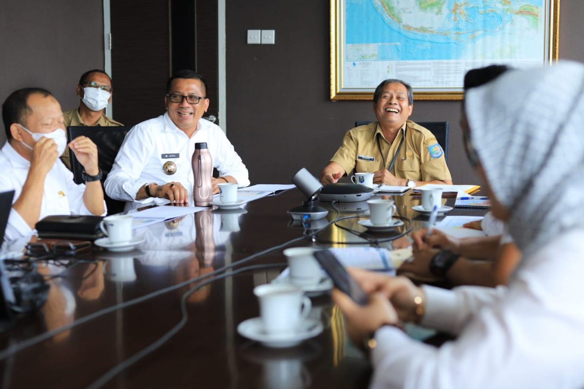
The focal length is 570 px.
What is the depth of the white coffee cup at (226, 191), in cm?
226.6
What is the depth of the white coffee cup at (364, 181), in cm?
280.9
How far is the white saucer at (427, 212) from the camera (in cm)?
204.7
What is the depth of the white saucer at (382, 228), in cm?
171.9
